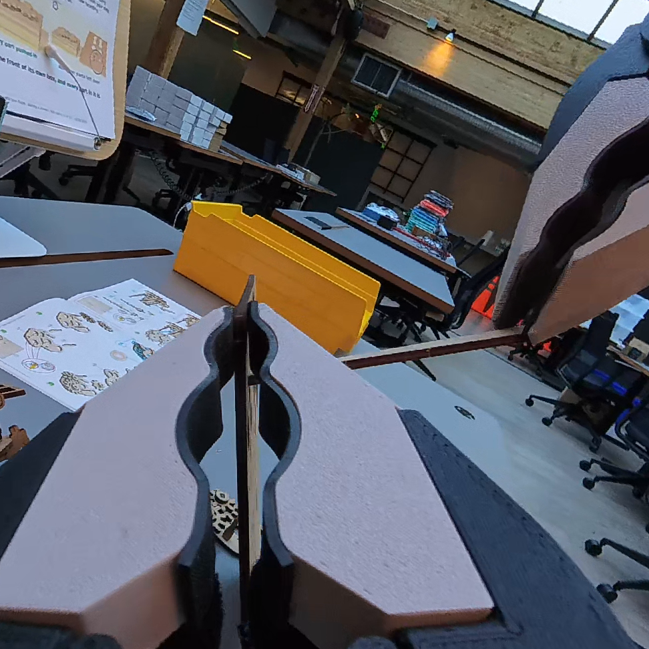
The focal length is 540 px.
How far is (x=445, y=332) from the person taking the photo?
3.648 metres

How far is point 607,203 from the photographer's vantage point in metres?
0.203

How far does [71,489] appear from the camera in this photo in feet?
0.243

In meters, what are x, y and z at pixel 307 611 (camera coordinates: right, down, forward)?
(-0.003, 0.038, 0.069)

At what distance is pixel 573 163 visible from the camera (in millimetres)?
200

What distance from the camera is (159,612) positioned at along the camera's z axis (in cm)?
6.5

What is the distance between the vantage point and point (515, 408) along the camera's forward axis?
4.561 m

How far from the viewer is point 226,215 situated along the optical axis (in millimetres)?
890

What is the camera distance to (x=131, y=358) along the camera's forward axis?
1.516 feet

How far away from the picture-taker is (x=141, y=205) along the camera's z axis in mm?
4321
